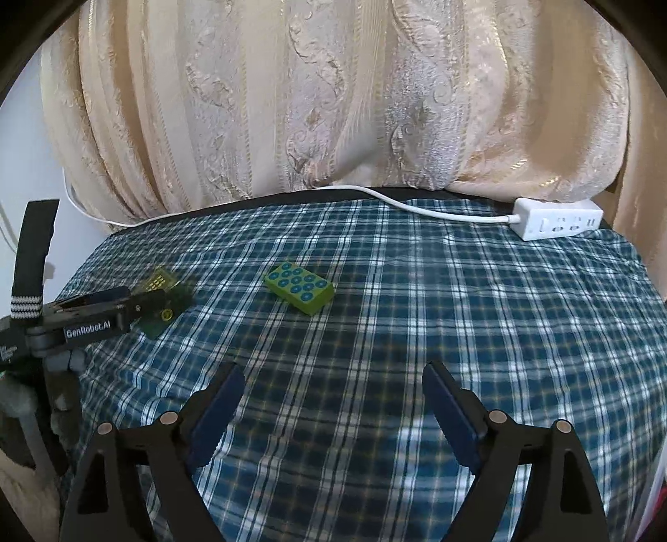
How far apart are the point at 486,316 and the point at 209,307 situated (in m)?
0.252

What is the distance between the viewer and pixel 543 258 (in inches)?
8.54

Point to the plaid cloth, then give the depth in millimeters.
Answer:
(500, 313), 178 millimeters

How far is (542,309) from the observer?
169 millimetres

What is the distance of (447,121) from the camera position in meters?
0.230

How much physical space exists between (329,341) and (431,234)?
0.563 feet

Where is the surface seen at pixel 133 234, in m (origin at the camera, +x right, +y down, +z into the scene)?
(-0.458, -0.095, 0.460)

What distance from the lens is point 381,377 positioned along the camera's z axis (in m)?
0.157

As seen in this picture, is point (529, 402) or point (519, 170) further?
point (519, 170)

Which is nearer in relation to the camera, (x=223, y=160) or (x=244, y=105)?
(x=244, y=105)

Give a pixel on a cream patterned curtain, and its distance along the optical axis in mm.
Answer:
[333,104], 298 mm

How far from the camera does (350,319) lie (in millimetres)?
199

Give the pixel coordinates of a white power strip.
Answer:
(557, 219)

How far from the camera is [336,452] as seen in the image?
12.1cm

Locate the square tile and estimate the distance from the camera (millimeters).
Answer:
(156, 326), 208 millimeters

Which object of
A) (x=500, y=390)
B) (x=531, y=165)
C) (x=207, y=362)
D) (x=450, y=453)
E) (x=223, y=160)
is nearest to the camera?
(x=450, y=453)

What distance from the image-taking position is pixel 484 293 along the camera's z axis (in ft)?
0.637

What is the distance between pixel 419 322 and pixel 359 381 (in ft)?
0.218

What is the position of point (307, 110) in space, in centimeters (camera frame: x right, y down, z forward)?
(-3.6, -22.5, 30.9)

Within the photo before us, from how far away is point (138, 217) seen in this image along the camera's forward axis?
0.491m

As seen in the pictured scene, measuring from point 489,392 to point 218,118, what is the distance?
0.472m
